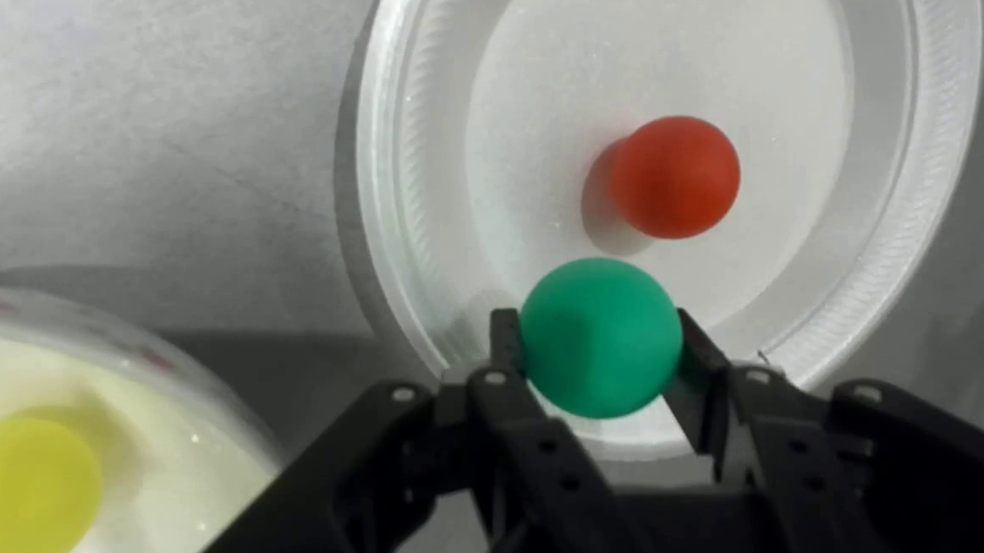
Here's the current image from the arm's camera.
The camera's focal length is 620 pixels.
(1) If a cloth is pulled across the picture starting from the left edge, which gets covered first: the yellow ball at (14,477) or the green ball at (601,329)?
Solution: the yellow ball
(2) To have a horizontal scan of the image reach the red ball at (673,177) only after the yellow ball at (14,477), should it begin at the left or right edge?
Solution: left
